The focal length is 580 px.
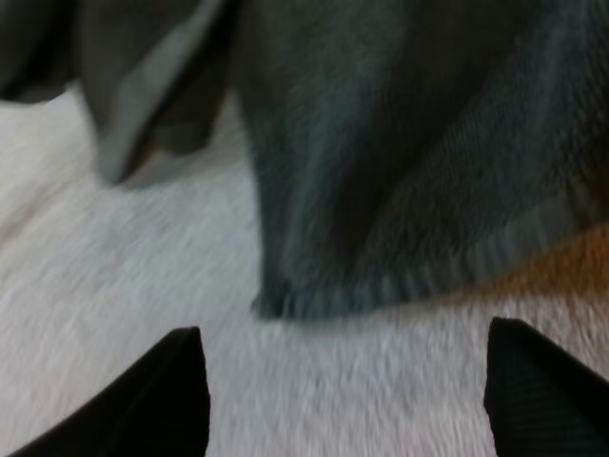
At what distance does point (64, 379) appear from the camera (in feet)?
0.96

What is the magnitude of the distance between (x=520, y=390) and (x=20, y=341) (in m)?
0.29

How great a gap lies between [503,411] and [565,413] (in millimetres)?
27

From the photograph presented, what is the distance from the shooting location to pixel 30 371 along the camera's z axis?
1.017 feet

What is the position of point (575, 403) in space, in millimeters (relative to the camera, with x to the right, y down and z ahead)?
(38, 24, 84)

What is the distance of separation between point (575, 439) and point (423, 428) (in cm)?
10.2

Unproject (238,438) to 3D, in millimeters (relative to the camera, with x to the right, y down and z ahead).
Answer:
(-28, 76, 219)

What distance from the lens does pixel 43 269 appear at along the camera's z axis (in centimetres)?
31.5

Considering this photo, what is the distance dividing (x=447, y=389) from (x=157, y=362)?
112mm

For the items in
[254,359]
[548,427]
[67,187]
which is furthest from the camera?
[67,187]

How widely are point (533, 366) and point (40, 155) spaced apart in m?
0.30

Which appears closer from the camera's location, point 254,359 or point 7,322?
point 254,359

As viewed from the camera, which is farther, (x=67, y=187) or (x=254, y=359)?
(x=67, y=187)

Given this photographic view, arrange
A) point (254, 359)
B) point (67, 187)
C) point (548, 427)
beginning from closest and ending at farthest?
point (548, 427) → point (254, 359) → point (67, 187)

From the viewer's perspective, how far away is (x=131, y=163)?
27.0 centimetres

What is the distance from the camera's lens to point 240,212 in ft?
0.80

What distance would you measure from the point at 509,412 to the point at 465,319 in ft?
0.23

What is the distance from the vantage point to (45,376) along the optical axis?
0.30 m

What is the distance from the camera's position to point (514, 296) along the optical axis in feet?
0.58

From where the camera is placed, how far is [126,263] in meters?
0.28

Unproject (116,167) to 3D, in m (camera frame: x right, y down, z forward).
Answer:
(-0.090, -0.033, 0.270)

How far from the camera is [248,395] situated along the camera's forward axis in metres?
0.22
